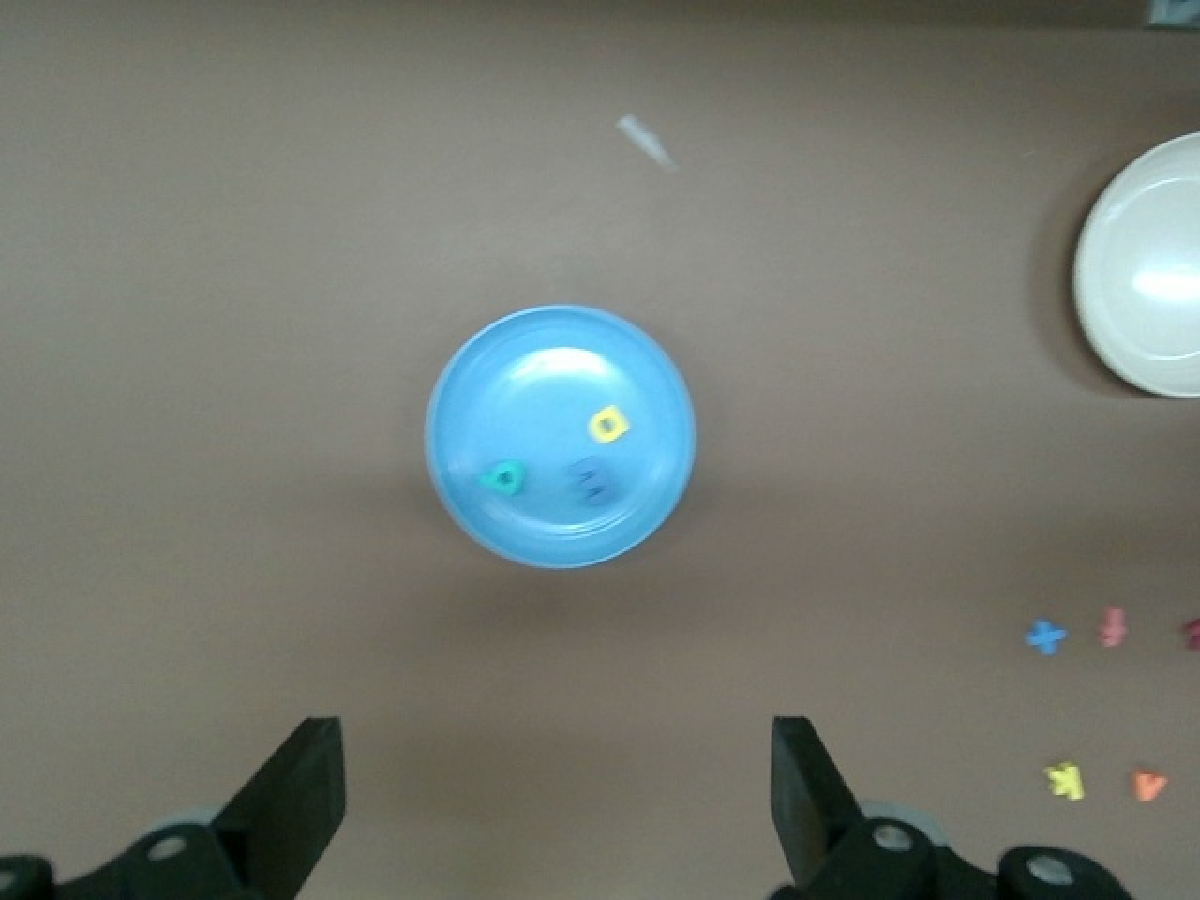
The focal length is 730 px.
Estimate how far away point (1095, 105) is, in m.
0.552
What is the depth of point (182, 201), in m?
0.532
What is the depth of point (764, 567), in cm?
59.1
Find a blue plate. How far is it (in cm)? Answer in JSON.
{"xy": [559, 426], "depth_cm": 56.3}
